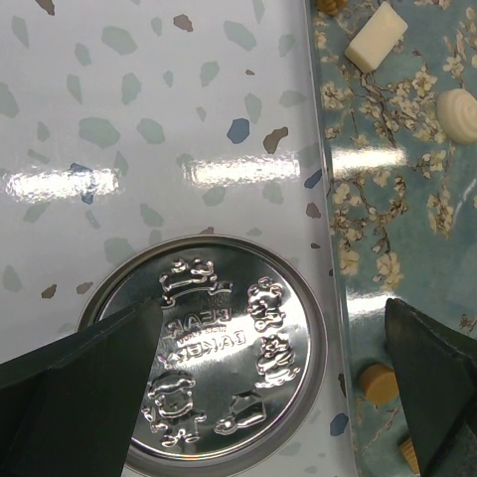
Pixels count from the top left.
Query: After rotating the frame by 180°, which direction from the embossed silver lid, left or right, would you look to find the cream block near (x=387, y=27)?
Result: left
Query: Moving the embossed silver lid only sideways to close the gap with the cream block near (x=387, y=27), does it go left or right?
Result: right
